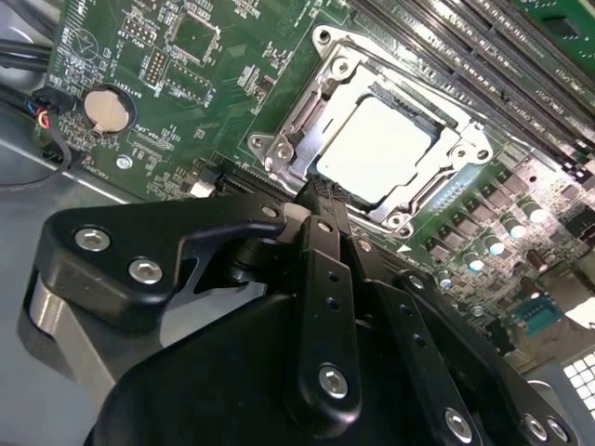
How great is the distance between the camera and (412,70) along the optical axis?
156 mm

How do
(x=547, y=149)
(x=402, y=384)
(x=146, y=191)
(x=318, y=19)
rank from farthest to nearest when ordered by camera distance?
1. (x=146, y=191)
2. (x=547, y=149)
3. (x=318, y=19)
4. (x=402, y=384)

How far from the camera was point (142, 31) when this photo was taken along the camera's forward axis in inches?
6.02

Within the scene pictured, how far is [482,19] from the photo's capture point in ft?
0.471

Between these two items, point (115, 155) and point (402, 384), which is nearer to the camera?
point (402, 384)

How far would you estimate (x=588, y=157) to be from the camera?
0.164m

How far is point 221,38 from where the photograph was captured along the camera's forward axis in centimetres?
15.4

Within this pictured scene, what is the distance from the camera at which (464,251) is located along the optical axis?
0.692 ft

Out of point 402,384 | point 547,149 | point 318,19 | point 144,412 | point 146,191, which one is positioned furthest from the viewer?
point 146,191

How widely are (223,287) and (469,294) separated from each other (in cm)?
18.1

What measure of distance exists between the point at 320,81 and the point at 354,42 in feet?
0.067

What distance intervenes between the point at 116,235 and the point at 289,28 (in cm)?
11.7

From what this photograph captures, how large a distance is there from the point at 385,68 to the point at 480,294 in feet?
0.506

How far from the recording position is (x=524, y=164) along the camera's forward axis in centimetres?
18.0

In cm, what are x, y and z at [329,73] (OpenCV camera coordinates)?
(1.4, -6.2, 15.5)

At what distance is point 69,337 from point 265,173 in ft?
0.430

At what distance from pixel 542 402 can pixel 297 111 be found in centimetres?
13.4

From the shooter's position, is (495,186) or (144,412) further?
(495,186)

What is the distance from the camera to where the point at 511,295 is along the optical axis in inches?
9.02

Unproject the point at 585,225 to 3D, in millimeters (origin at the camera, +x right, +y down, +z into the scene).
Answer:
(151, 2, 191)

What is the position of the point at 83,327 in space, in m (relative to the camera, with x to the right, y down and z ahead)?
(-0.038, 0.019, 0.066)

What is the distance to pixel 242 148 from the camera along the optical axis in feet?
0.594

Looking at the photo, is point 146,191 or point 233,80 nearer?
point 233,80
